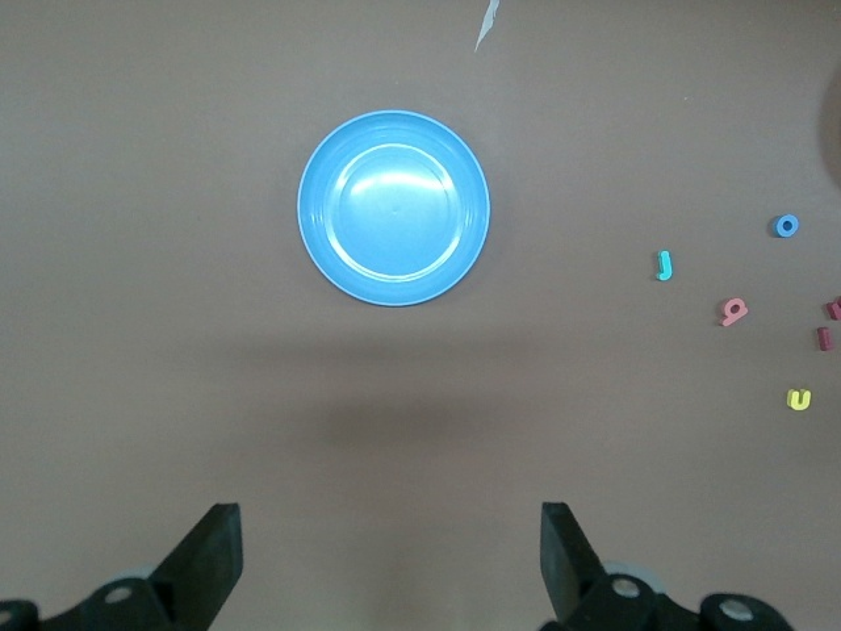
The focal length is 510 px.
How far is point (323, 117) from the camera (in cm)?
52.6
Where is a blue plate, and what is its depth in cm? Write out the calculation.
Pixel: (392, 193)
Edges: (394, 111), (394, 305)
Size in the image = 305 - 111 = 194 px
Actual size ≈ 19.8 cm
Depth = focal length · actual size / size in the image = 510 · 19.8 / 194 = 52.1 cm
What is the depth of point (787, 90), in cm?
54.7
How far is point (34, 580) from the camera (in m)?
0.60
